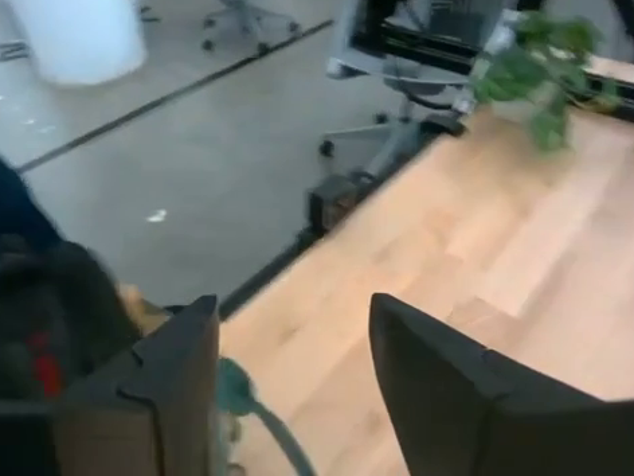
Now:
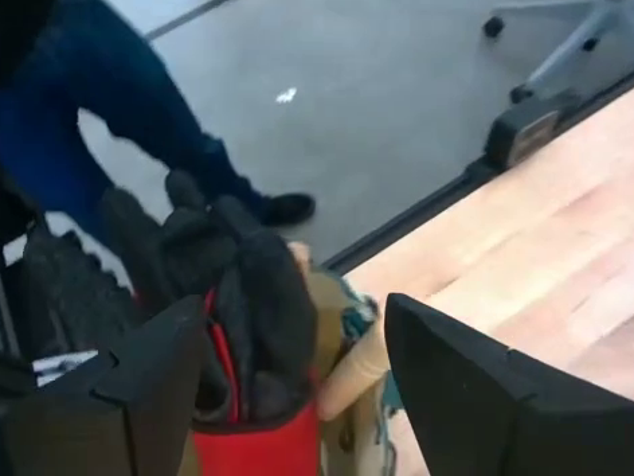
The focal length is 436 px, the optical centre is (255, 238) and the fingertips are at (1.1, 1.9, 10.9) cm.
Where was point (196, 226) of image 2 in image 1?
[17, 265]
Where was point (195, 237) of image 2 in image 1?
[18, 283]
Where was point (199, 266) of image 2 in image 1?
[25, 311]
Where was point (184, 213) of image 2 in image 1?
[12, 256]
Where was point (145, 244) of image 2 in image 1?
out of view
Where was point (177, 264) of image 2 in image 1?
[5, 311]
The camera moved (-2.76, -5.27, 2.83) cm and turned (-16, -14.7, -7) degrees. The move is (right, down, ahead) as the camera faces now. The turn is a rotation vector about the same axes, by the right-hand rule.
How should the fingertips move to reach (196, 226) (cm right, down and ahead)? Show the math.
Match in image 1: (17, 265)
Lens distortion: small
With the camera's turn undone = (17, 265) rotated by (16, 14.7, 7) degrees = (148, 124)
Disparity in y = 124 − 226 = -102 px
Pixels from centre = 124 − 238 = -114 px
Depth = (focal length × move down − pixels from centre × move ahead) ÷ disparity = (436 × (-5.27) − (-114) × 2.83) ÷ (-102) = (-2297.72 − (-322.62)) ÷ (-102) = -1975.1 ÷ (-102) = 19.4 cm
Right of the camera = (x − centre x) × depth ÷ focal length = (196 − 255) × 19.4 ÷ 436 = -2.6 cm
Down from the camera = (y − centre y) × depth ÷ focal length = (226 − 238) × 19.4 ÷ 436 = -0.5 cm
Offset = (right, down, depth) − fingertips = (-2.6, -0.5, 19.4) − (1.1, 1.9, 10.9) = (-3.7, -2.4, 8.5) cm
Between the fingers? no
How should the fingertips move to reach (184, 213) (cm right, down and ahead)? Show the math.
Match in image 1: (12, 256)
Lens distortion: small
With the camera's turn undone = (12, 256) rotated by (16, 14.7, 7) degrees = (144, 115)
Disparity in y = 115 − 213 = -98 px
Pixels from centre = 115 − 238 = -123 px
Depth = (focal length × move down − pixels from centre × move ahead) ÷ disparity = (436 × (-5.27) − (-123) × 2.83) ÷ (-98) = (-2297.72 − (-348.09)) ÷ (-98) = -1949.63 ÷ (-98) = 19.9 cm
Right of the camera = (x − centre x) × depth ÷ focal length = (184 − 255) × 19.9 ÷ 436 = -3.2 cm
Down from the camera = (y − centre y) × depth ÷ focal length = (213 − 238) × 19.9 ÷ 436 = -1.1 cm
Offset = (right, down, depth) − fingertips = (-3.2, -1.1, 19.9) − (1.1, 1.9, 10.9) = (-4.3, -3.0, 9.0) cm
Between the fingers? no
